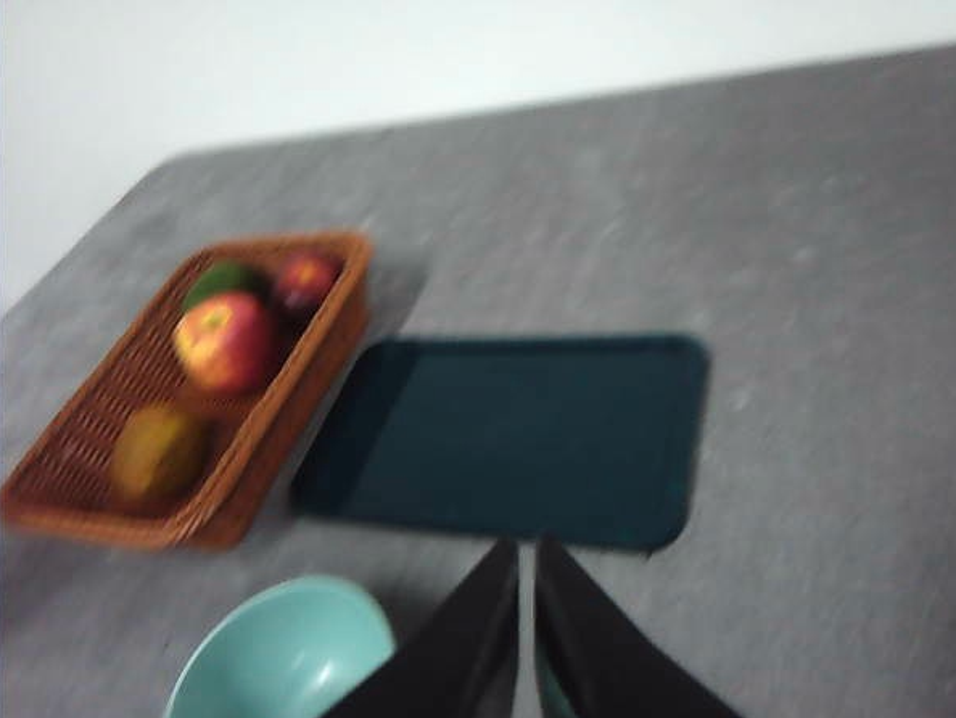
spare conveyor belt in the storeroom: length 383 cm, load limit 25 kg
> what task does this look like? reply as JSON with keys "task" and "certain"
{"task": "probably moving fruit between the basket, tray and bowl", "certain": false}
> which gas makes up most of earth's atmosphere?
nitrogen
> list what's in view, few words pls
wicker basket with fruit, dark flat tray, teal bowl, gripper fingers, grey surface
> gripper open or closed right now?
nearly closed, just a thin gap
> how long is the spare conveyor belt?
383 cm
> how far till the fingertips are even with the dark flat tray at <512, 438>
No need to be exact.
322 mm
